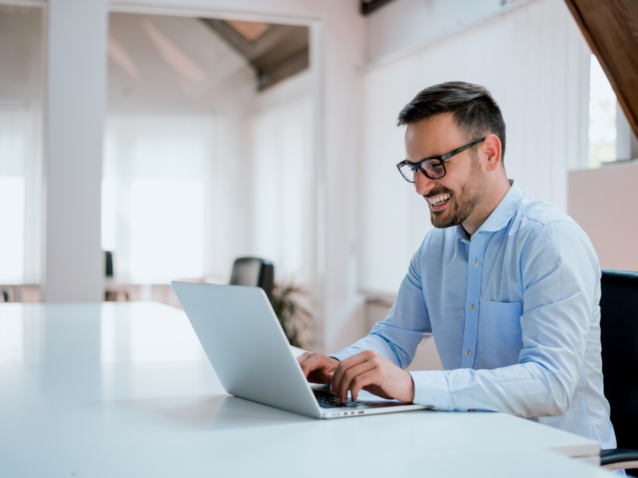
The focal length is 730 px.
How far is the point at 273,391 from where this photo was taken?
121 cm

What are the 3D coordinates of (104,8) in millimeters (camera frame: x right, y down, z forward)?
(-1508, -1624, 5144)

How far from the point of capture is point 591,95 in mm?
3387

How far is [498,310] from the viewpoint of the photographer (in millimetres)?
1578

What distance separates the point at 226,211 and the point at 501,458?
186 inches

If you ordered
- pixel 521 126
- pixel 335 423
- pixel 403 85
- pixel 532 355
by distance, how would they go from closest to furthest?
pixel 335 423
pixel 532 355
pixel 521 126
pixel 403 85

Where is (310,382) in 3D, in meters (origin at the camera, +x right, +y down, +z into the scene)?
(-0.02, 0.28, 1.45)

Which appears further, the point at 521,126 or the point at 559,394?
the point at 521,126

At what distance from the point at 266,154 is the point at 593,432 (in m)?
4.46

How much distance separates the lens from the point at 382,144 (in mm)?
5337

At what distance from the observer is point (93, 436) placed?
1.05m

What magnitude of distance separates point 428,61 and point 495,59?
0.72 metres

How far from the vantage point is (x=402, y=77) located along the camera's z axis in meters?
5.06

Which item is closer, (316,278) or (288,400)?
(288,400)

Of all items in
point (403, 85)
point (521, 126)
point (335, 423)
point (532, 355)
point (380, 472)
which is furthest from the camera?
point (403, 85)

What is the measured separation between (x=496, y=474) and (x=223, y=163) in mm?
4854

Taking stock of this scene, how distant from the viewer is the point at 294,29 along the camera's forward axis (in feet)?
18.8

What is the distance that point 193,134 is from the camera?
5466 millimetres

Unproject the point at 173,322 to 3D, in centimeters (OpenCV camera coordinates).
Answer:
(-53, 30, 268)

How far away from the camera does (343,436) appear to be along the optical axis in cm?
103

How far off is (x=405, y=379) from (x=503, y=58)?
3.17 metres

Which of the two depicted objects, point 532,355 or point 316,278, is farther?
point 316,278

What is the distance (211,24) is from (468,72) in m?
2.17
